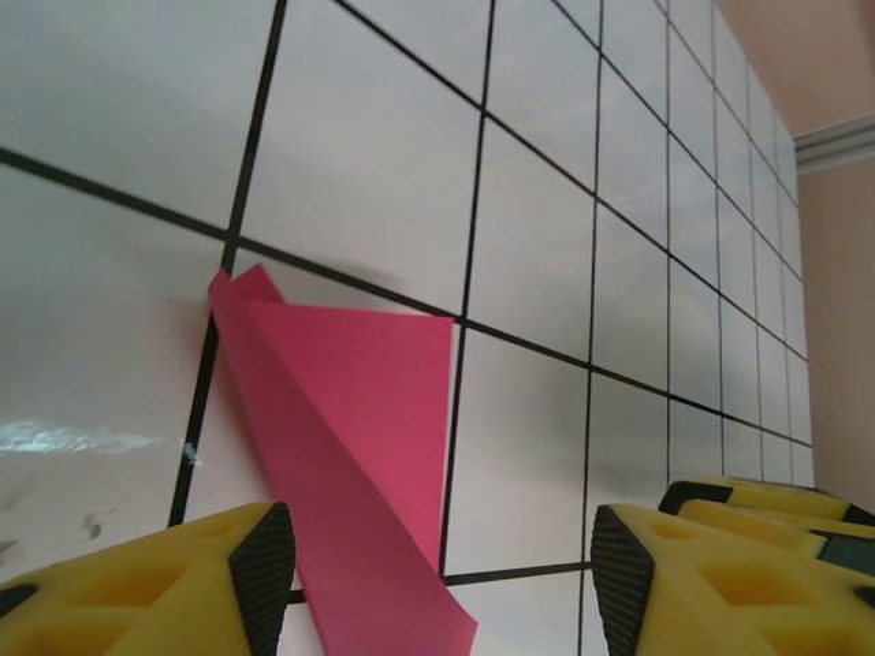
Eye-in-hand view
Looking at the image, is the paper plane at 356,451 situated on the gripper's left or right? Tell me briefly. Answer: Confirmed: left.
What's the along-axis gap between the gripper tips and the paper plane at 356,451? Answer in a sentence. Answer: The paper plane at 356,451 is 57 millimetres ahead.
